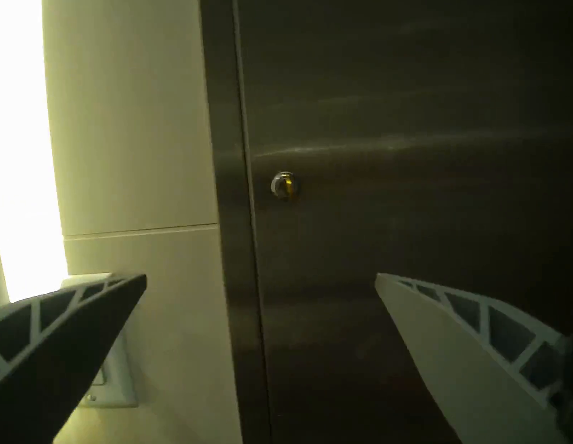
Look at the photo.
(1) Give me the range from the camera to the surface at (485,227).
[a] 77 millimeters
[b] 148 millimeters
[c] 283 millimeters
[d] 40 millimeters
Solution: [c] 283 millimeters
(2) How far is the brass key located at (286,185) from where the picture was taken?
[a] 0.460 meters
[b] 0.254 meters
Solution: [b] 0.254 meters
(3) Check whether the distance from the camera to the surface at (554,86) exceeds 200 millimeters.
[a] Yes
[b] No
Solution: [a] Yes
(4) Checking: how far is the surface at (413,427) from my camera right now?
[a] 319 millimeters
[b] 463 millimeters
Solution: [a] 319 millimeters
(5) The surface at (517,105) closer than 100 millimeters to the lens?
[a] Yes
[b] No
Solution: [b] No
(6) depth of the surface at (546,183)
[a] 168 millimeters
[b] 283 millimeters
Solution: [b] 283 millimeters
